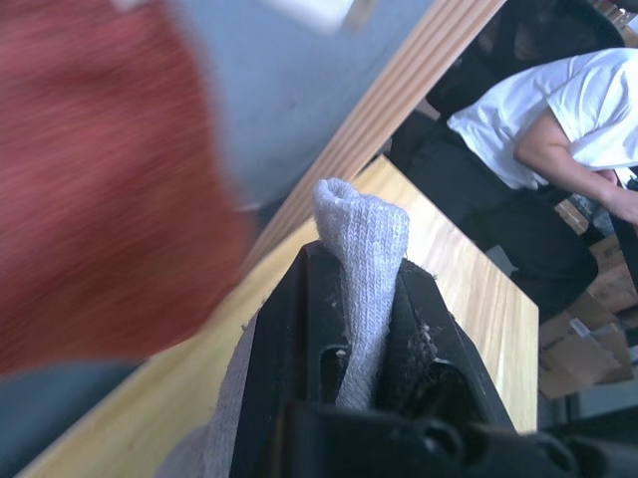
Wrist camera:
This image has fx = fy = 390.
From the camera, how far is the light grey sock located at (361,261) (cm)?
7.3 cm from the camera.
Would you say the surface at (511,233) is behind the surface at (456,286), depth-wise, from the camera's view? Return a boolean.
True
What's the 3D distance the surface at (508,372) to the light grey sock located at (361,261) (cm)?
38.2 cm
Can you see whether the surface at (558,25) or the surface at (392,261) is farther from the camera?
I'd go with the surface at (558,25).
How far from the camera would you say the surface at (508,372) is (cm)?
Maybe 38.6 cm.
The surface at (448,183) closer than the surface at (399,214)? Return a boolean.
False
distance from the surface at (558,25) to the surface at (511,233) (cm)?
56.5 cm
